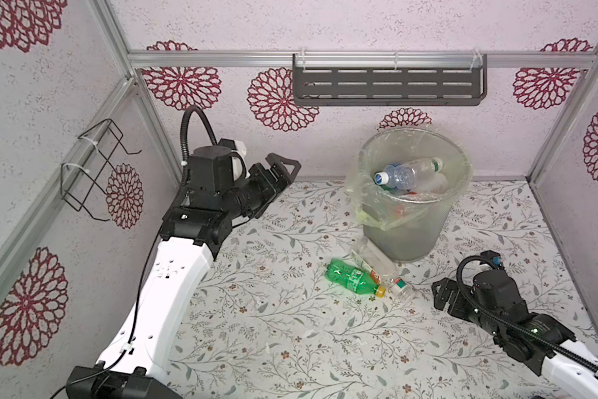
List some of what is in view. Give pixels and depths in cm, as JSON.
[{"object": "clear bottle red cap", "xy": [432, 184], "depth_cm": 93.7}, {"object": "green bottle yellow cap", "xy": [359, 280], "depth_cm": 93.1}, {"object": "silver mesh waste bin", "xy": [412, 226], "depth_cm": 95.6}, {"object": "green plastic bin liner", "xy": [376, 205], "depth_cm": 85.8}]
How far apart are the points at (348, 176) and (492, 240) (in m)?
0.484
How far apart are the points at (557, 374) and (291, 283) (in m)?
0.644
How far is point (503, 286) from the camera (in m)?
0.603
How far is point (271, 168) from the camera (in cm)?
66.4
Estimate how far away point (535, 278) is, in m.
1.003
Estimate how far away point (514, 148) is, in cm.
118.7
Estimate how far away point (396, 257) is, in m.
1.021
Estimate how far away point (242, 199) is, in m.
0.626
